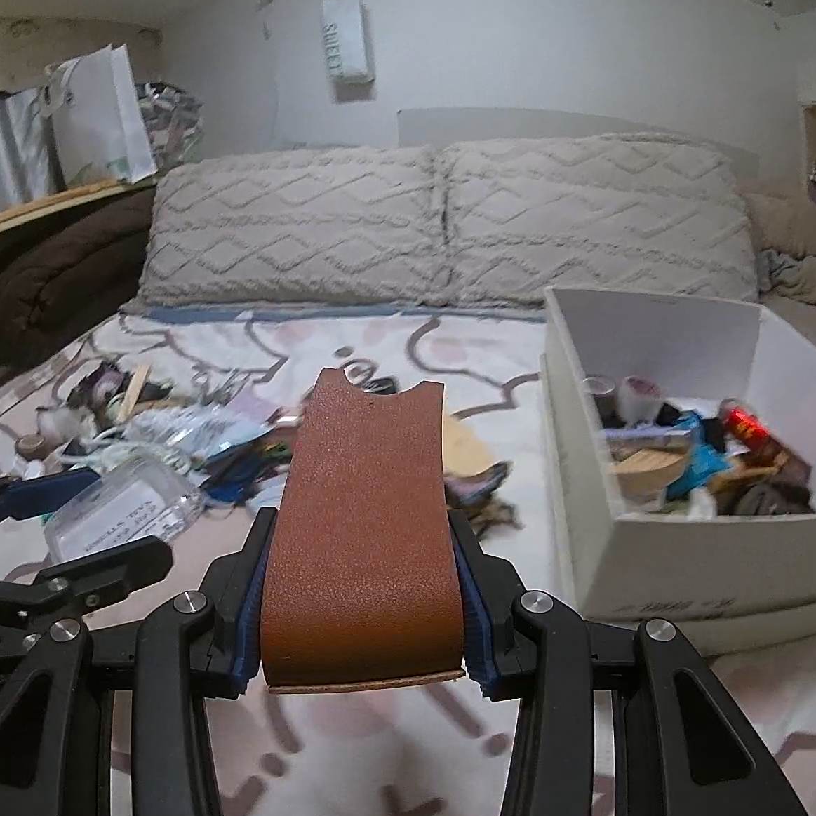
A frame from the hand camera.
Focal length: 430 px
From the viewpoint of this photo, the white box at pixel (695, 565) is 13.4 cm away.
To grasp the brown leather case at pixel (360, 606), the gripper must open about 4.2 cm.
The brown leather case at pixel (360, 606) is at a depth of 8.6 cm.
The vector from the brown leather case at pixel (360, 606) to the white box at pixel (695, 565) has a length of 15.0 cm.
